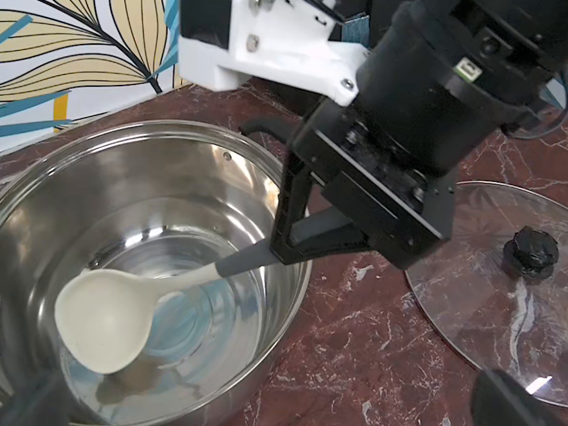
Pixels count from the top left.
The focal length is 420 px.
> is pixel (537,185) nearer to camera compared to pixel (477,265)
No
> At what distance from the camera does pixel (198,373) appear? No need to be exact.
0.38m
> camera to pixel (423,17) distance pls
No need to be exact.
0.15m
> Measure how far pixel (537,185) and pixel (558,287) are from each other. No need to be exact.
0.14m
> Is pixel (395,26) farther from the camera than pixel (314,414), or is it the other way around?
Pixel (314,414)
